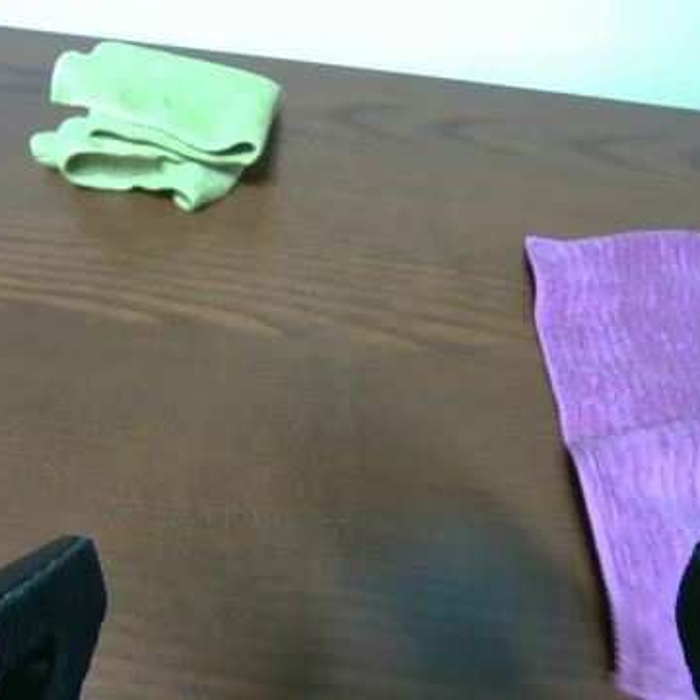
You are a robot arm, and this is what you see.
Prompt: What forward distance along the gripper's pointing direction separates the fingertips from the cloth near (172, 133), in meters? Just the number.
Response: 0.32

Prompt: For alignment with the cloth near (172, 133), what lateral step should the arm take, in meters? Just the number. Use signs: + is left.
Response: 0.13

